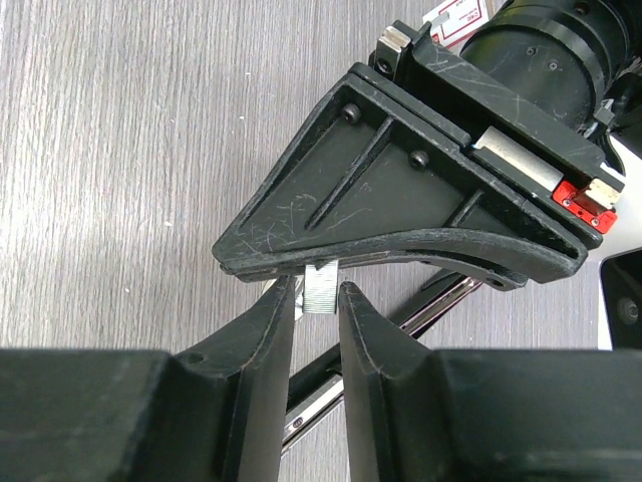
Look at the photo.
(1) I need the actual distance from the stapler at (426, 304) to point (215, 353), not the on-screen one. Give it in cm.
Solution: 29.6
(2) Depth difference? point (502, 311) vs. point (215, 353). Give it in cm.
Solution: 35.8
(3) For the stapler at (426, 304) and point (133, 276), whose distance to the camera is larger?
Solution: stapler at (426, 304)
(4) Point (530, 175) or point (277, 102), which one's closer?
Solution: point (530, 175)
(5) Where along the depth axis is point (234, 302), counting from the camera in cm?
Solution: 28.3
(6) Measure the straight-line distance from point (234, 302) to point (530, 175). Give it in cm.
Solution: 21.6
(7) I'd like the distance from the camera to point (436, 461). Give it in cm.
Solution: 3.5
